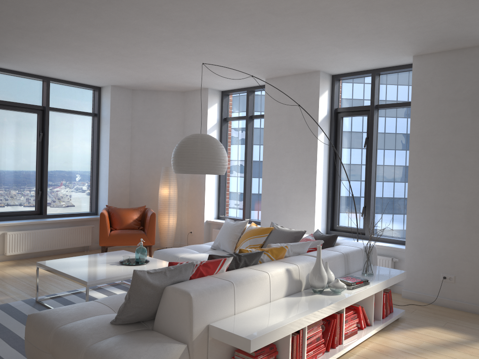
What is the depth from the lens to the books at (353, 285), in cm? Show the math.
Opposite edges: (340, 281), (367, 280)
Physical size parallel to the image plane ~ 25.0 cm
Apparent size = sqrt((367 - 340)**2 + (281 - 280)**2) = 27 px
Focal length ~ 410 px
Distance = focal length * physical size / apparent size = 410 * 25.0 / 27 = 379.6 cm
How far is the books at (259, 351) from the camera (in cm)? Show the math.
Opposite edges: (235, 351), (275, 345)
Physical size parallel to the image plane ~ 28.2 cm
Apparent size = sqrt((275 - 235)**2 + (351 - 345)**2) = 40 px
Distance = focal length * physical size / apparent size = 410 * 28.2 / 40 = 289.1 cm
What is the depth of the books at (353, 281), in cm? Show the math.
Opposite edges: (340, 280), (368, 280)
Physical size parallel to the image plane ~ 26.0 cm
Apparent size = 368 - 340 = 28 px
Distance = focal length * physical size / apparent size = 410 * 26.0 / 28 = 380.7 cm
